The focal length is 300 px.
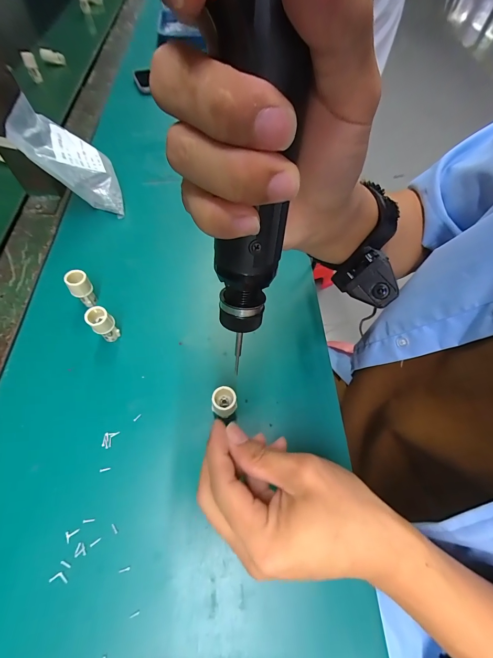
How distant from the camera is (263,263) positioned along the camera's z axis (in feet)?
0.455

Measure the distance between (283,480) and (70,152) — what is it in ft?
1.346

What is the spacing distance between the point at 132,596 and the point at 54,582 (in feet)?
0.177

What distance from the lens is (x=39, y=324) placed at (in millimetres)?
300

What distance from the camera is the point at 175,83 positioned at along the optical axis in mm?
97

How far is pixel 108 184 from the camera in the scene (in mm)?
365

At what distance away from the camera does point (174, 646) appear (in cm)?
19.2

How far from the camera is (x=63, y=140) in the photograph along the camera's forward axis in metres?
0.355

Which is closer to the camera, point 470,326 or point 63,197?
point 470,326

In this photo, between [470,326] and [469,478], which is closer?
[469,478]

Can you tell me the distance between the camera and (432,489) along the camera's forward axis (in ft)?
0.817

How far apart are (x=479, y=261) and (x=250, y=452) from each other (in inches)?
8.58

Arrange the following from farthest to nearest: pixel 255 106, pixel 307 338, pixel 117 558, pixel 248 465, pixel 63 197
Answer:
pixel 63 197 → pixel 307 338 → pixel 117 558 → pixel 248 465 → pixel 255 106

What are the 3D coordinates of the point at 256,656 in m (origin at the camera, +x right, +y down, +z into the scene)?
(0.007, 0.211, 0.193)

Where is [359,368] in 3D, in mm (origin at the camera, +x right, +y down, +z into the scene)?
(129, 45, 342)

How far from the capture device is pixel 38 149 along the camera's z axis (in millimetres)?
324

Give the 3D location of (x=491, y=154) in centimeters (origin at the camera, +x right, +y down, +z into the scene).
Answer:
(18.2, -13.0, 22.3)

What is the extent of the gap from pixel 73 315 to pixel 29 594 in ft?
0.733

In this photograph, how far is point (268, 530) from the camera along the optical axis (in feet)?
0.503

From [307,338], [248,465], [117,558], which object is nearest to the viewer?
[248,465]

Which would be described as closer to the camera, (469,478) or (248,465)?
(248,465)

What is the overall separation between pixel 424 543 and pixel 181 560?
0.523 feet

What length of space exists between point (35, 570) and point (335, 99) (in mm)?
318
